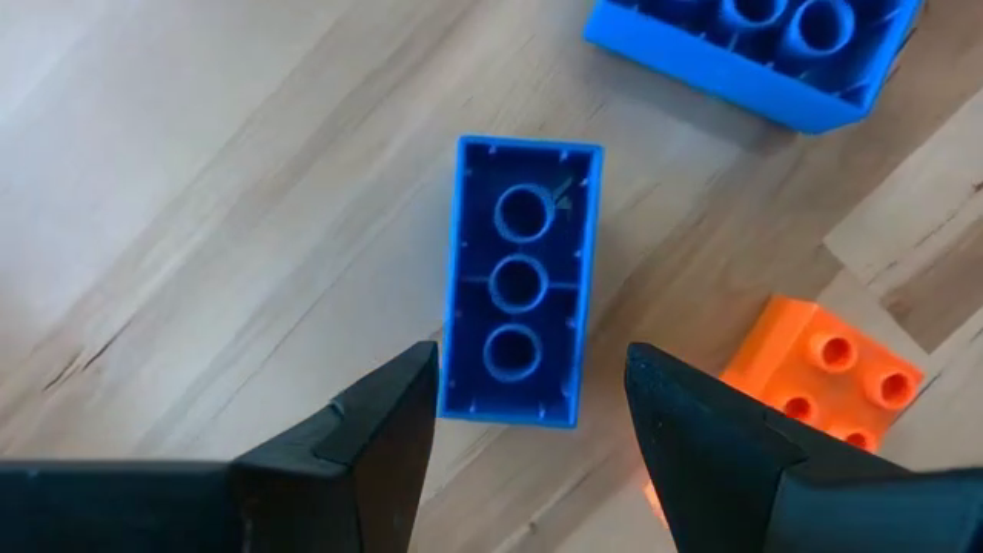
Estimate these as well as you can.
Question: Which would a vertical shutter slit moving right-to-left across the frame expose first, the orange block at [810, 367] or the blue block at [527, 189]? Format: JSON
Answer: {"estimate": "the orange block"}

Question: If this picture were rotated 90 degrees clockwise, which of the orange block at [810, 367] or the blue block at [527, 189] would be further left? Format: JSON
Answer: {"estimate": "the orange block"}

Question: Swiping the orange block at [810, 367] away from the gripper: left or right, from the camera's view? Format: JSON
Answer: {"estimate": "right"}

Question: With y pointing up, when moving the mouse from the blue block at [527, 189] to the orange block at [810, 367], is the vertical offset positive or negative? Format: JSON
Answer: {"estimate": "negative"}

